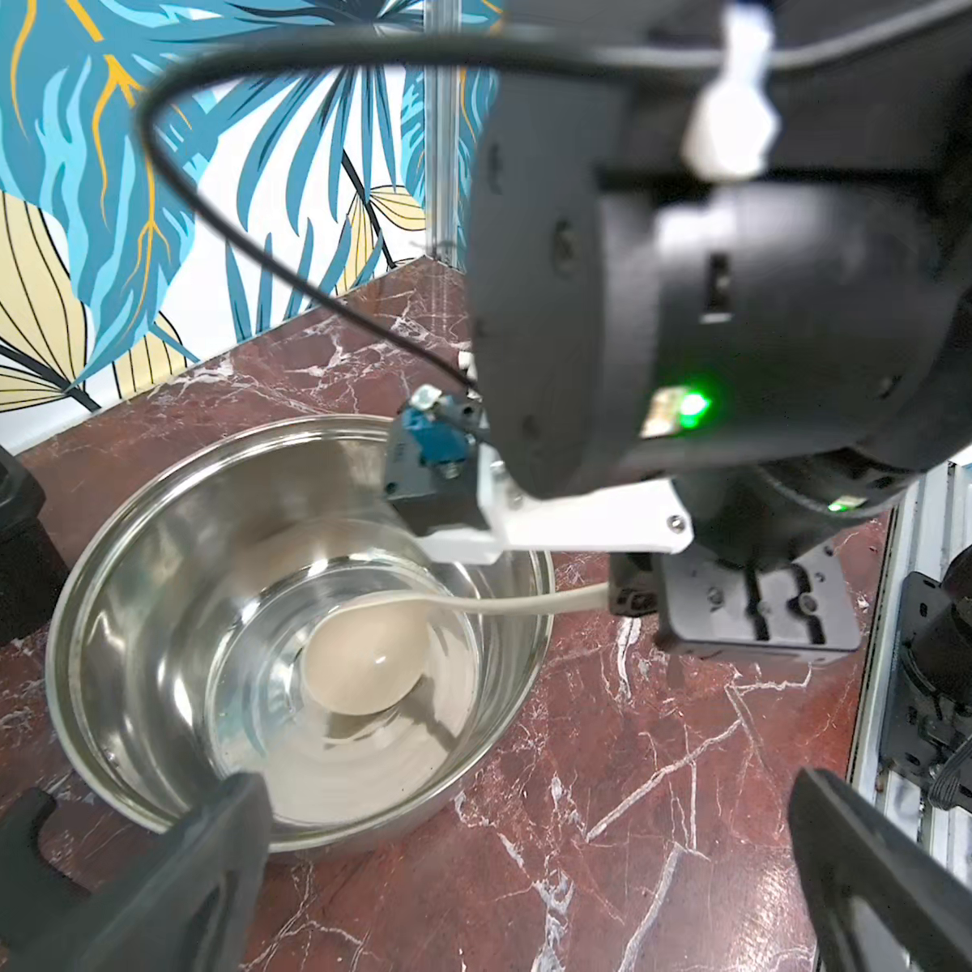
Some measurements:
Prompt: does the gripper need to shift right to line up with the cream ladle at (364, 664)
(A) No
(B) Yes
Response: A

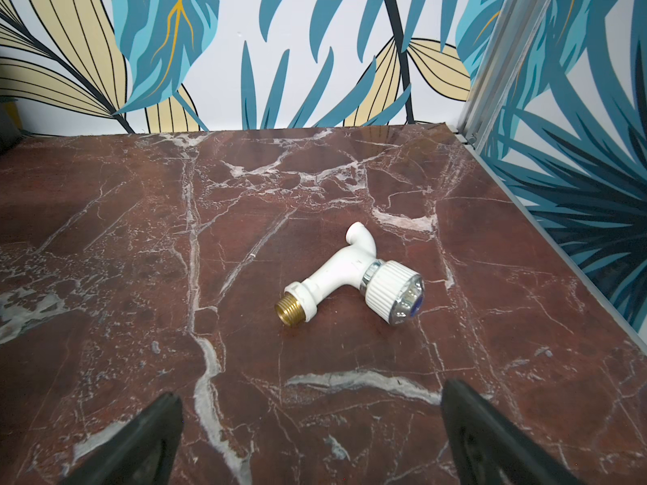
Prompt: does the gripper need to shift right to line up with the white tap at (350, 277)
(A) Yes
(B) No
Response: A

